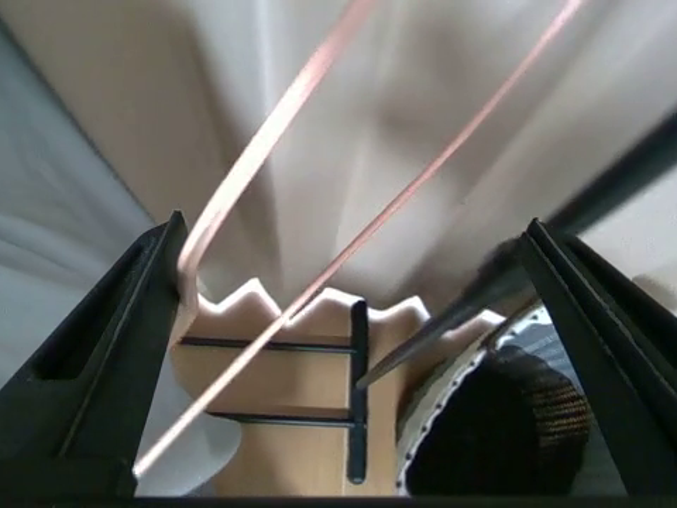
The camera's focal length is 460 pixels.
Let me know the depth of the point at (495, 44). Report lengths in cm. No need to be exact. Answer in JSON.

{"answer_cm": 38}

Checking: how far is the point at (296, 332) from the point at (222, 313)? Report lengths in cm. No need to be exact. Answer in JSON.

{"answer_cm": 17}

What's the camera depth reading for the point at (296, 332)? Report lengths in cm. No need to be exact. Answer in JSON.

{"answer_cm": 102}

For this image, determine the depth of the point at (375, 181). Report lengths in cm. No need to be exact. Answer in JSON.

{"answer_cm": 60}

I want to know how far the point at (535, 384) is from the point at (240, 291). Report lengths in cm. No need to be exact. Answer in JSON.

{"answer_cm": 66}

